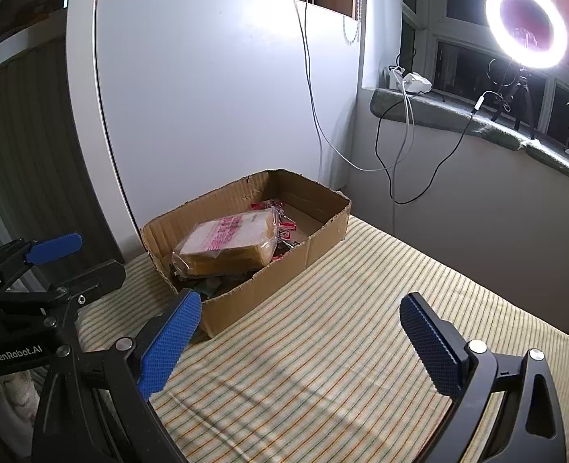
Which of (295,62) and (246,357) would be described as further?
(295,62)

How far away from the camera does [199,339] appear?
0.240m

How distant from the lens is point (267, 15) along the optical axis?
0.995ft

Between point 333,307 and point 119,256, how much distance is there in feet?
1.047

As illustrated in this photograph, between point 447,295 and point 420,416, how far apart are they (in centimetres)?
17.1

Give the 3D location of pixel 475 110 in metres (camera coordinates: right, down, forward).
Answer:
(0.454, -0.289, 0.409)

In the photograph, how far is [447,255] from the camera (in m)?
0.612

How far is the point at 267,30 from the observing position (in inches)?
12.65

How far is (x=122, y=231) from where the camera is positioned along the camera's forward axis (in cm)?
30.6

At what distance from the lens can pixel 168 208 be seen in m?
0.364

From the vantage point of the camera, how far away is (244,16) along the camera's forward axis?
27.9 cm

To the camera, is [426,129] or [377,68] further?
[377,68]

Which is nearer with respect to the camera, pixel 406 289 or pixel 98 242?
pixel 406 289

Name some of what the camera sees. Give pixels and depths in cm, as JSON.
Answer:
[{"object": "box", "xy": [325, 235], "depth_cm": 31.1}, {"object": "bread", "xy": [229, 239], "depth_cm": 25.8}]

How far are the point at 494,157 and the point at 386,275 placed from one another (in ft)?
1.432

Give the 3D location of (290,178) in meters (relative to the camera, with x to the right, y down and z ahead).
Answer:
(0.010, -0.090, 0.416)

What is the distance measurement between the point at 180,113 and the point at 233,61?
0.120 meters

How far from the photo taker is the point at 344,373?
0.211 metres
